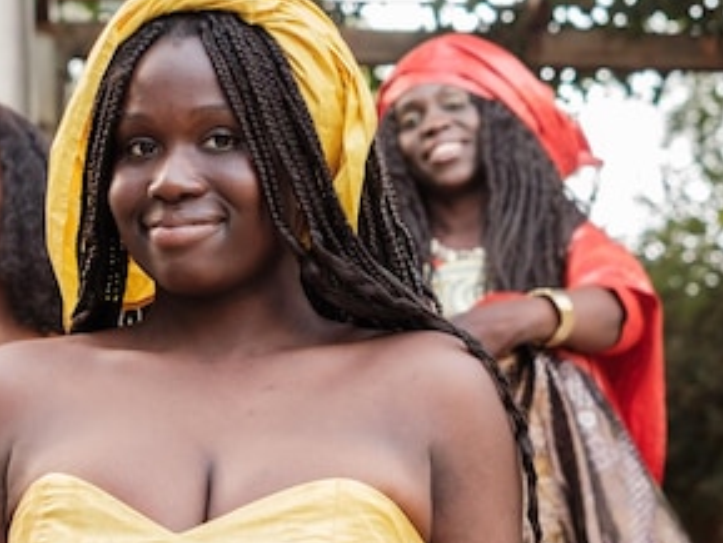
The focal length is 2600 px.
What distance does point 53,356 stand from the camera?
8.17ft

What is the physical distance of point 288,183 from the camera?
252 cm

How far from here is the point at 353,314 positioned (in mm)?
2576

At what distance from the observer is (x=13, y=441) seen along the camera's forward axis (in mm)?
2434

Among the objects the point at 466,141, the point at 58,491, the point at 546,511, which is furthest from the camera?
the point at 466,141

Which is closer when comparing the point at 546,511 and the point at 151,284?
the point at 151,284

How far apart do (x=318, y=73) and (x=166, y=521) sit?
50 centimetres

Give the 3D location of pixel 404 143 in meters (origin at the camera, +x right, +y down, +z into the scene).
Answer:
(0.08, -0.26, 5.21)

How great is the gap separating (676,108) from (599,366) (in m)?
11.3

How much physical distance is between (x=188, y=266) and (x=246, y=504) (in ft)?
0.88

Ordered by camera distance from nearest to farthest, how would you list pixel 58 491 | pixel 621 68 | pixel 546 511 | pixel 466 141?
1. pixel 58 491
2. pixel 546 511
3. pixel 466 141
4. pixel 621 68

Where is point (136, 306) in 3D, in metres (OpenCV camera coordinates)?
(-0.24, 0.04, 2.76)

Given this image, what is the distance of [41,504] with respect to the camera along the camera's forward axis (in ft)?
7.61

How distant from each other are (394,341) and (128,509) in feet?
1.11

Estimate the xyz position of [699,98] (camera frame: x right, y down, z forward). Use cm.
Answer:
(208, -106, 1612)

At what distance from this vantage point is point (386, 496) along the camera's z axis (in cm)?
236

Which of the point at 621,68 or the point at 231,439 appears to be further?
the point at 621,68

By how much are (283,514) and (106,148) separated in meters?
0.46

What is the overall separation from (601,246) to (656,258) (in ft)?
36.2

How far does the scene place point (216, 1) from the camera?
8.44 ft

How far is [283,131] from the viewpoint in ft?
8.24

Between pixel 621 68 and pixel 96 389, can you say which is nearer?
pixel 96 389

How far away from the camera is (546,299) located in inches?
185
